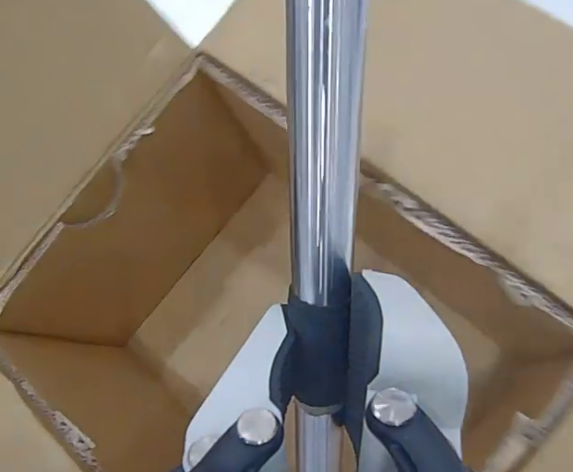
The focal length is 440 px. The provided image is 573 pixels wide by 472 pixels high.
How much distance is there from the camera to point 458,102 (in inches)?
9.69

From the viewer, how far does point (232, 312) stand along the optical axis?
410 millimetres

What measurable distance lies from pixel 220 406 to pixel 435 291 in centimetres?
28.6

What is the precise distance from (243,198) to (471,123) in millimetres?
240

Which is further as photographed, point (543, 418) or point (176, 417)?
point (176, 417)

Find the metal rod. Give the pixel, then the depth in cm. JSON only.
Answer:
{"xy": [324, 31], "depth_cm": 8.9}

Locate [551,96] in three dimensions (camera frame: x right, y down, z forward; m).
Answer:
(0.140, -0.074, 0.232)

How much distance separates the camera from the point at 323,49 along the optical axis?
90 millimetres

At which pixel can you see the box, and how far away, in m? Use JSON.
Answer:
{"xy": [66, 102], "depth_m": 0.291}

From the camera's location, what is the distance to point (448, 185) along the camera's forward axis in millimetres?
237

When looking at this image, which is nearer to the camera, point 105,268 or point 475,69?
point 475,69

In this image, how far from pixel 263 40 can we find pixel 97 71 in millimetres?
102

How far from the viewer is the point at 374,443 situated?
0.077 meters

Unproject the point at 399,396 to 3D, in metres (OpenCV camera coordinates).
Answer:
(0.020, 0.030, 0.079)

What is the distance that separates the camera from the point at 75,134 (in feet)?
0.972

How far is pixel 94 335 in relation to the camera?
0.388 metres

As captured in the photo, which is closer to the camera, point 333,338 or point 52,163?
point 333,338

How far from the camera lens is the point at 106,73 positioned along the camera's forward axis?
29.5 cm

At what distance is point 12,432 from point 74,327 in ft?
0.365
